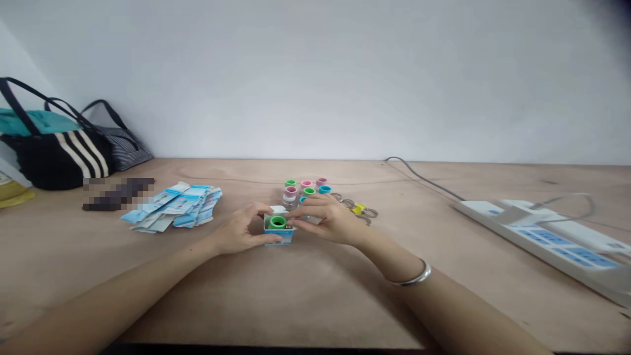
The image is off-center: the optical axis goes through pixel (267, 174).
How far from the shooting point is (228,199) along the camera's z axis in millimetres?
405

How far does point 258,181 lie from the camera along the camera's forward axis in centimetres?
48.5

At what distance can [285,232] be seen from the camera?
0.255 meters

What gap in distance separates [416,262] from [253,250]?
229mm

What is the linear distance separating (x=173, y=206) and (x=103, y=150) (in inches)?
15.64

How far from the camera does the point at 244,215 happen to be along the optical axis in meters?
0.246

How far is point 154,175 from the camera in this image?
531 millimetres

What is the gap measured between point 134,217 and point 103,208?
148mm

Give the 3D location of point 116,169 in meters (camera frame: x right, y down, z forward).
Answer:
(-0.526, -0.021, 0.548)

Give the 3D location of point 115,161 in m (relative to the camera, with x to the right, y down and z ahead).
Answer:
(-0.511, -0.057, 0.528)

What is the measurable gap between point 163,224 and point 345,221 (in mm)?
336

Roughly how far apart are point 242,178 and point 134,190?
0.307 m

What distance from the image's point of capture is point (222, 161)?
623 millimetres

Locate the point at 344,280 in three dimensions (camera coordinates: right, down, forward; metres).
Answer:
(0.114, 0.209, 0.234)

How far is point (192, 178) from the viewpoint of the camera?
0.506 m

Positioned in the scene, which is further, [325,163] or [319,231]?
[325,163]

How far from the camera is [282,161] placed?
2.119 ft

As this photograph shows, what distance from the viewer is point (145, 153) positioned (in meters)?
0.602

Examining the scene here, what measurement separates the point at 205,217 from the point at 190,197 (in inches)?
3.23
